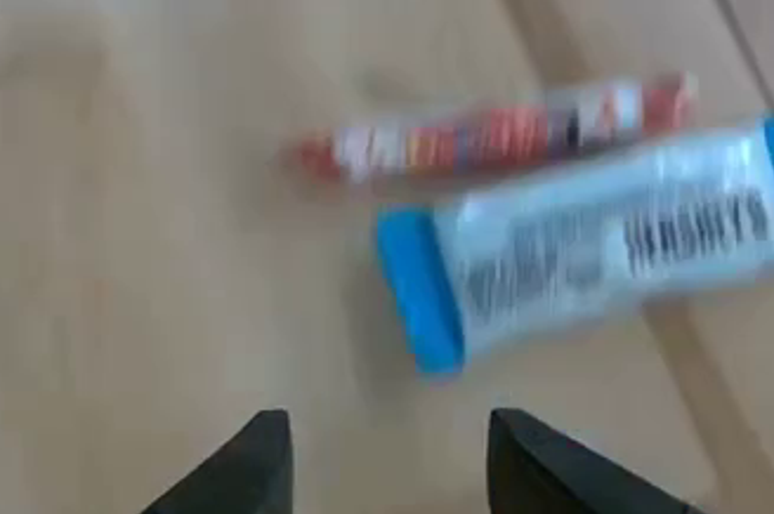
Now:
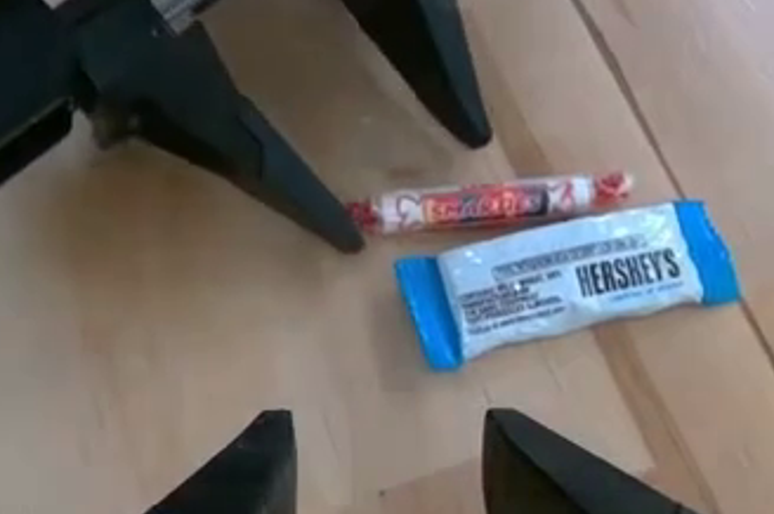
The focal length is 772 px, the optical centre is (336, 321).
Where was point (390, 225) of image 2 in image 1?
[362, 172]
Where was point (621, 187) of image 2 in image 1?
[681, 95]
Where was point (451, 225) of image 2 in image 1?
[446, 167]
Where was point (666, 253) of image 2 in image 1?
[750, 197]
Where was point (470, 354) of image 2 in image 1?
[475, 349]
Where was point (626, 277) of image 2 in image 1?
[693, 234]
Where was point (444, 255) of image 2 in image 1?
[441, 211]
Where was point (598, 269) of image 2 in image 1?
[654, 226]
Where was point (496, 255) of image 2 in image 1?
[512, 210]
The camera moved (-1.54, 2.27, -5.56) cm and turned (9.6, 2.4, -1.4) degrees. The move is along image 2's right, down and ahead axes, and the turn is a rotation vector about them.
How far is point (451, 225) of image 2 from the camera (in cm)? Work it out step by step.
Match in image 1: (446, 167)
Lens distortion: small
Corrected for the turn = (446, 167) rotated by (-9.6, -2.4, 1.4) degrees = (413, 301)
Disparity in y = 301 - 225 = 76 px
Pixels from centre = 301 - 321 = -20 px
Depth = (focal length * move down - pixels from centre * move ahead) / disparity = (772 * 2.27 - (-20) * (-5.56)) / 76 = (1752.44 - 111.2) / 76 = 1641.24 / 76 = 21.6 cm
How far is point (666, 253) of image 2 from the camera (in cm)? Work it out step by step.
Match in image 1: (750, 197)
Lens distortion: small
Corrected for the turn = (750, 197) rotated by (-9.6, -2.4, 1.4) degrees = (706, 338)
Disparity in y = 338 - 253 = 85 px
Pixels from centre = 338 - 321 = 17 px
Depth = (focal length * move down - pixels from centre * move ahead) / disparity = (772 * 2.27 - 17 * (-5.56)) / 85 = (1752.44 - (-94.52)) / 85 = 1846.96 / 85 = 21.7 cm
